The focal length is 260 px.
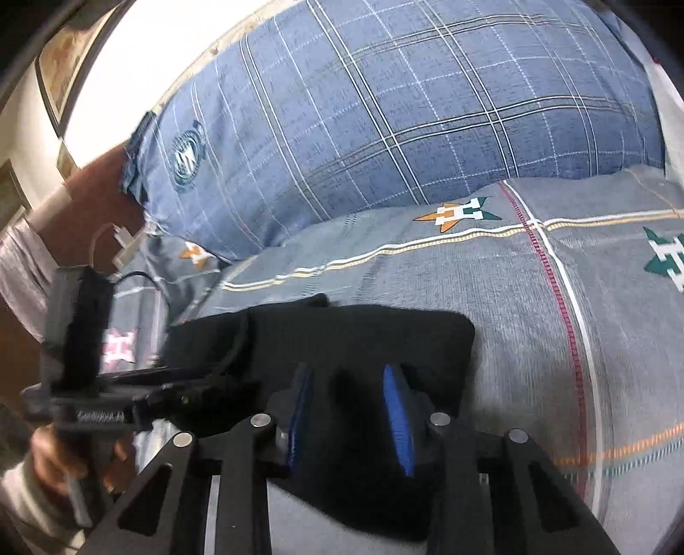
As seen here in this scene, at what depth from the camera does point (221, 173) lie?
43.1 centimetres

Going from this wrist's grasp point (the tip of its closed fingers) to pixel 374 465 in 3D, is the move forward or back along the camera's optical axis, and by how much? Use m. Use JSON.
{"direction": "back", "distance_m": 0.021}

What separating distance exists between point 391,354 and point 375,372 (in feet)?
0.047

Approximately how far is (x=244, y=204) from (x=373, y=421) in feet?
1.480

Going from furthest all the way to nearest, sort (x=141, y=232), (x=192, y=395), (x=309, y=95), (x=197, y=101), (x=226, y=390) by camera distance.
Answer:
(x=141, y=232)
(x=197, y=101)
(x=309, y=95)
(x=226, y=390)
(x=192, y=395)

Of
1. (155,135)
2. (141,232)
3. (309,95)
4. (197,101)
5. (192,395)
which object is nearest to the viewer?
(192,395)

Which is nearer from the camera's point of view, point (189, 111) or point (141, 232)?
point (189, 111)

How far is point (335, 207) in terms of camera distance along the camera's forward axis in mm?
414

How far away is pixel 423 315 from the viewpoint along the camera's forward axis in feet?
0.514

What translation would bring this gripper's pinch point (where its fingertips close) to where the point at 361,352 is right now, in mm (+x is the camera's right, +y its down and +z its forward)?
(10, -4, 33)

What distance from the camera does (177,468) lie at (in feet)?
0.168

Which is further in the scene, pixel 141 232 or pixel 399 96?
pixel 141 232

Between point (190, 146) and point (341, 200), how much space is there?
0.368 m

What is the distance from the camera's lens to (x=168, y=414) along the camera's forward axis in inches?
4.45

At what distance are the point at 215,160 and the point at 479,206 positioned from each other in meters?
0.470

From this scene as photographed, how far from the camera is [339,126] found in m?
0.334

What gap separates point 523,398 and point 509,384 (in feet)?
0.042

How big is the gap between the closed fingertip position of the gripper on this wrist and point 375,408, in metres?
0.026

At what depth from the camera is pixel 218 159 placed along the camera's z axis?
0.418 metres

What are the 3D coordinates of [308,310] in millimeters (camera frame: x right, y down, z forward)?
(-28, 8, 206)

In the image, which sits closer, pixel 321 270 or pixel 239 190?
pixel 321 270

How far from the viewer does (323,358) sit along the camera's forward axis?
0.566 feet

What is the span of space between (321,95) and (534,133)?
0.322 metres

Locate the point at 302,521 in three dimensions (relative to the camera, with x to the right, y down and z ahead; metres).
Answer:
(-0.026, 0.142, 0.123)

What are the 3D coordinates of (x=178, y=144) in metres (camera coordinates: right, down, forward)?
(-0.374, -0.353, 0.427)

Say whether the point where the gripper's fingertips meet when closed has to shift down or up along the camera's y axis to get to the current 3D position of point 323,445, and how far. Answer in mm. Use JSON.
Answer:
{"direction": "down", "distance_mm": 42}

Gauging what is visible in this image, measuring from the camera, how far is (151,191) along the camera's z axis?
0.504m
